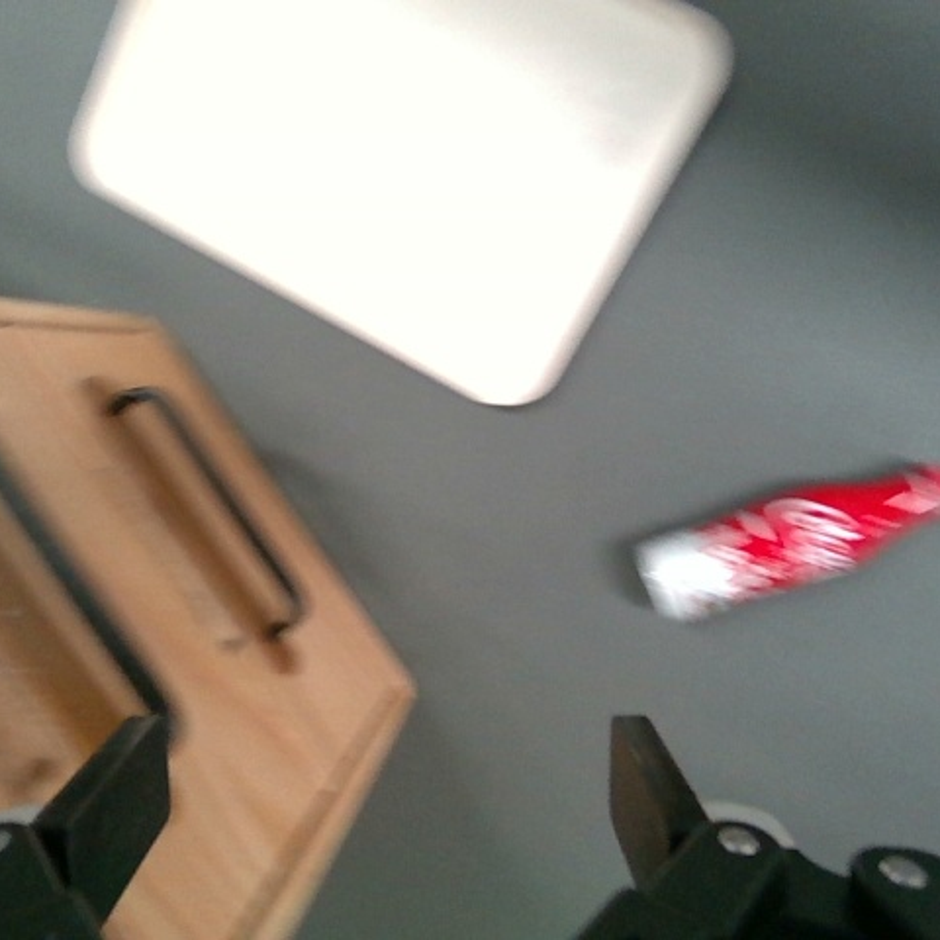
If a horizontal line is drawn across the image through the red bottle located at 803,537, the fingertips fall below it.
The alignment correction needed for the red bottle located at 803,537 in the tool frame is 24.2 centimeters right and 2.8 centimeters down.
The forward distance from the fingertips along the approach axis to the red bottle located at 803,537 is 31.2 centimeters.
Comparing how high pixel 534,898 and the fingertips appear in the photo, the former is lower.
